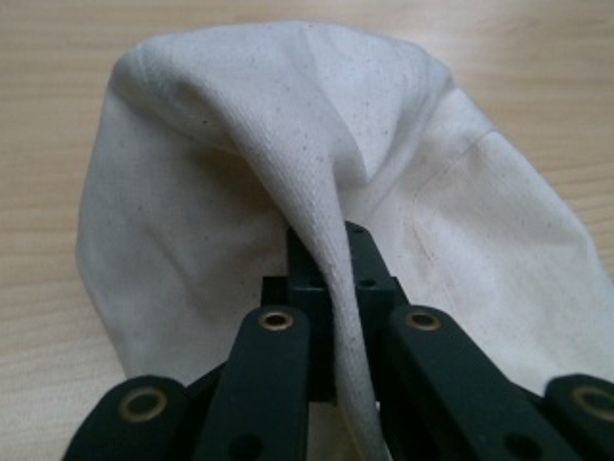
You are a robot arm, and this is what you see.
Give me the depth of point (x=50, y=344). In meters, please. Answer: 0.165
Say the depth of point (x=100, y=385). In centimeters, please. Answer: 16.1
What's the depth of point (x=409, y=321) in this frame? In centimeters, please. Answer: 7.3
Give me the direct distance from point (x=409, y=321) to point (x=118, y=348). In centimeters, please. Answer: 13.6
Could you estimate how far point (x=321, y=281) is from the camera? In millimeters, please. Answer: 85
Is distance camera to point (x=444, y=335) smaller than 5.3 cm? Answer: No
